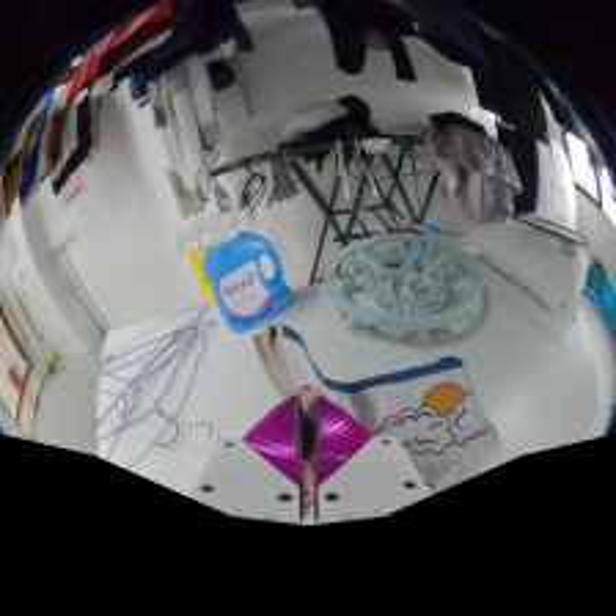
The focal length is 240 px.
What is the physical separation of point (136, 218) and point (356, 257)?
1.645 meters

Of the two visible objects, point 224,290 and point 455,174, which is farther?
point 455,174

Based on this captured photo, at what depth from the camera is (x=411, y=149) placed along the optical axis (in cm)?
82.4

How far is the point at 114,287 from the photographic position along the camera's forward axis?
1603 mm

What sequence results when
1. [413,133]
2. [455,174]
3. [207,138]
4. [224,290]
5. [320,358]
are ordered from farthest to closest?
[413,133]
[455,174]
[207,138]
[224,290]
[320,358]

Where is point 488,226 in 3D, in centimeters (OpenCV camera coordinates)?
(44.7, -20.0, 44.6)

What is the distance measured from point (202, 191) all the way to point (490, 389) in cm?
97.9

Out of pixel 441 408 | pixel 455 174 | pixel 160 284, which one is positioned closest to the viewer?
pixel 441 408

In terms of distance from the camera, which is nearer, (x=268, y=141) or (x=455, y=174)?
(x=455, y=174)

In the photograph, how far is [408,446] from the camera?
9.28 inches

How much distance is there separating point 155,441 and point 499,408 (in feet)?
1.779

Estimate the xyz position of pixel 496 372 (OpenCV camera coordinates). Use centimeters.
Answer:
(29.8, 10.4, 28.1)

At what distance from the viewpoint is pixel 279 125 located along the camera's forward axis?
1.080 m

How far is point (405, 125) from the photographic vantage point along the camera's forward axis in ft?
3.721

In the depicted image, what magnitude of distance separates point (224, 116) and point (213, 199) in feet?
2.286

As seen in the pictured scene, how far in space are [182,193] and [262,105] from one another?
78.3 centimetres

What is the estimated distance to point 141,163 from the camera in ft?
3.515

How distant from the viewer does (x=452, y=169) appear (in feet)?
2.456

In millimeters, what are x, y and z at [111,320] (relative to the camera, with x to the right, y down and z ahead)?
(-1988, 134, 1803)

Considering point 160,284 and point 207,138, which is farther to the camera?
point 160,284

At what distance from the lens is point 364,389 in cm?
31.8

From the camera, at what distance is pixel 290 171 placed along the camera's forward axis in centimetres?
102.2

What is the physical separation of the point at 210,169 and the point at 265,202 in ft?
0.898
